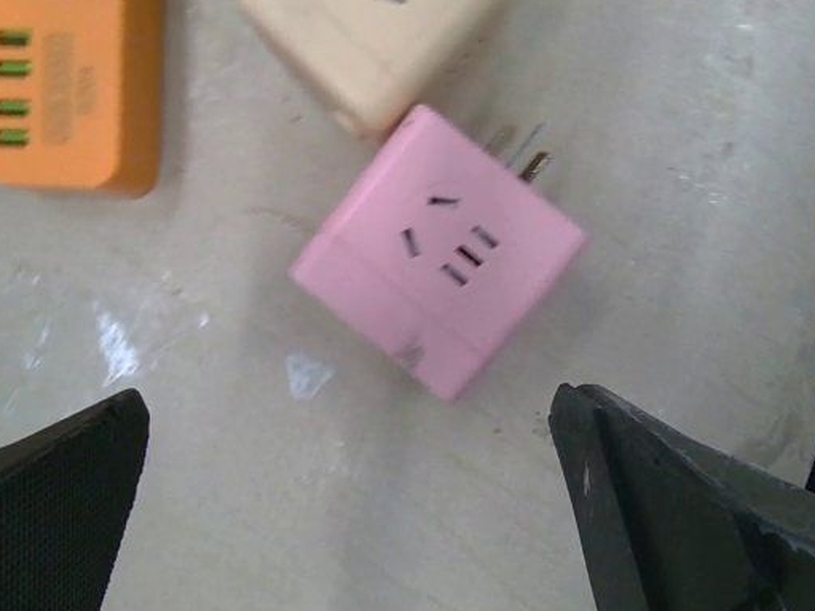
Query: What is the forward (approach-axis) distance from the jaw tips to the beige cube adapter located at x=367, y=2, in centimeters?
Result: 9.7cm
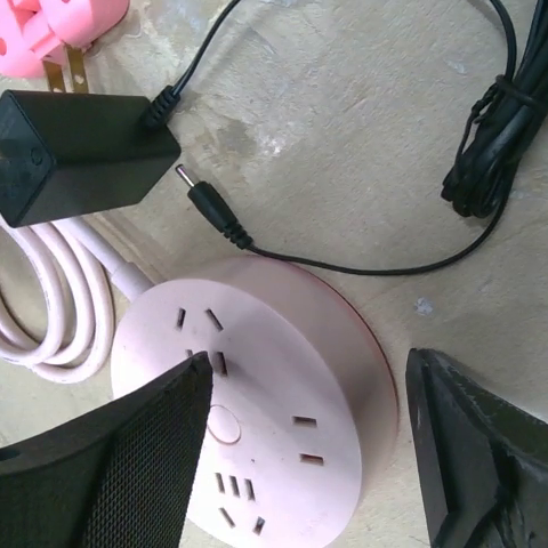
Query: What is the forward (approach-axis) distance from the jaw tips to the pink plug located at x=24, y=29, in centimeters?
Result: 9.4cm
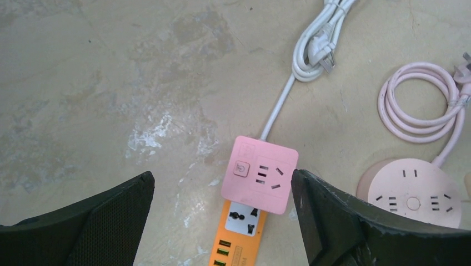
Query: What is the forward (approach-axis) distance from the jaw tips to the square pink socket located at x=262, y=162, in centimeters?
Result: 4.3cm
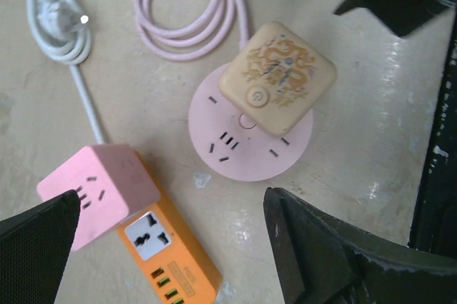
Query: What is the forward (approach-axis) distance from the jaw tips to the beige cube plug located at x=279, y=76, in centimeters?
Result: 7.3cm
